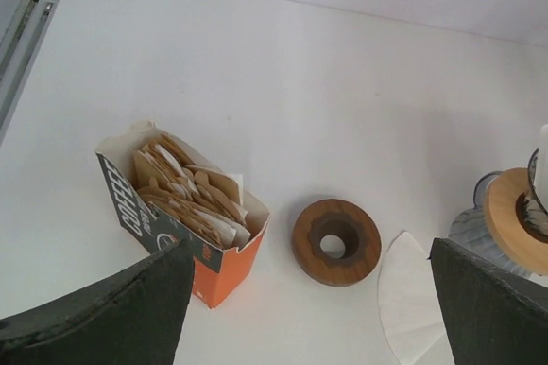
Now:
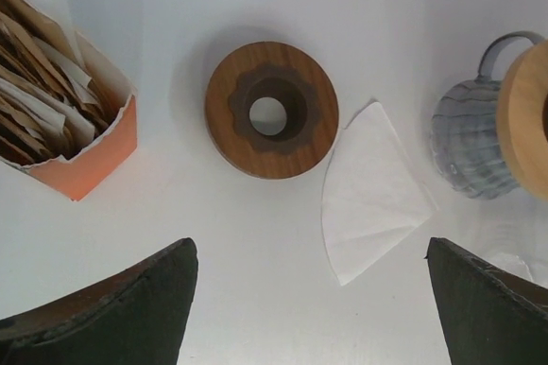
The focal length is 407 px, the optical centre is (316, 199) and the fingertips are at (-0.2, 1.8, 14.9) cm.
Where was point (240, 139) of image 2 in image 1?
[317, 259]
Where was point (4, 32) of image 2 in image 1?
[207, 195]
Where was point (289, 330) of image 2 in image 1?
out of view
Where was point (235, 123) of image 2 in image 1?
[313, 249]
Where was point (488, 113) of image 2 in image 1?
[484, 224]
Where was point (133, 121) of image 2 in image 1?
[260, 241]
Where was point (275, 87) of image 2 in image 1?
[335, 226]
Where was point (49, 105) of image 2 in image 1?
[229, 225]
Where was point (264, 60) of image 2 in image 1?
[327, 210]
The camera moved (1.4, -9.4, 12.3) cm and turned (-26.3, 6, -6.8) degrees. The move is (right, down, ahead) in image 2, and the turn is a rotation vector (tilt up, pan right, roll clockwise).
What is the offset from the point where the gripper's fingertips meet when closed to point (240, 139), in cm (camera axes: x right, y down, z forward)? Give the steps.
Match in image 1: (317, 259)
Lens distortion: small
Corrected for the turn = (317, 259) rotated by (26.3, -6, 6.8) degrees = (277, 64)
Parallax in y = 64 - 139 = -75 px
Pixels from centre = 64 - 199 = -135 px
Depth = (focal length * move down - pixels from centre * move ahead) / parallax = (407 * (-9.4) - (-135) * 12.3) / (-75) = (-3825.8 - (-1660.5)) / (-75) = -2165.3 / (-75) = 28.9 cm
Right of the camera = (x - centre x) * depth / focal length = (240 - 316) * 28.9 / 407 = -5.4 cm
Down from the camera = (y - centre y) * depth / focal length = (139 - 199) * 28.9 / 407 = -4.3 cm
From the fingertips = (right, down, depth) - fingertips = (-5.4, -4.3, 28.9) - (-0.2, 1.8, 14.9) = (-5.2, -6.1, 14.0) cm
Between the fingers? no
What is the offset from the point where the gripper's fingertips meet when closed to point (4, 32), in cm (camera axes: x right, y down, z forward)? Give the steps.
Match in image 1: (207, 195)
Lens distortion: small
Corrected for the turn = (207, 195) rotated by (26.3, -6, 6.8) degrees = (155, -30)
Parallax in x = 155 - 4 = 151 px
Pixels from centre = 155 - 316 = -161 px
Depth = (focal length * move right - pixels from centre * move ahead) / parallax = (407 * 1.4 - (-161) * 12.3) / 151 = (569.8 - (-1980.3)) / 151 = 2550.1 / 151 = 16.9 cm
Right of the camera: about -13.1 cm
Down from the camera: about -7.0 cm
From the fingertips = (right, down, depth) - fingertips = (-13.1, -7.0, 16.9) - (-0.2, 1.8, 14.9) = (-12.9, -8.8, 2.0) cm
Between the fingers? no
